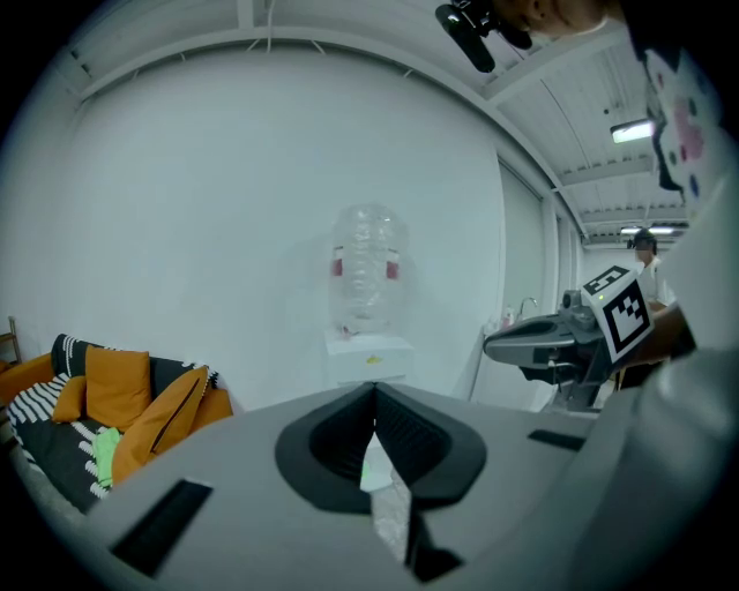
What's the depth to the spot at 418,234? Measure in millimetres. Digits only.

893

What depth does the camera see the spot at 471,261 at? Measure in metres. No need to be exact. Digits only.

1.05

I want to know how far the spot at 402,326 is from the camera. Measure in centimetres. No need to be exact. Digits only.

90

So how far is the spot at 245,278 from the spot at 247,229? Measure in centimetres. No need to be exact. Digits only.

21

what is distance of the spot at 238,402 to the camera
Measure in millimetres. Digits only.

634

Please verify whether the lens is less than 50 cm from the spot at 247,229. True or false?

false

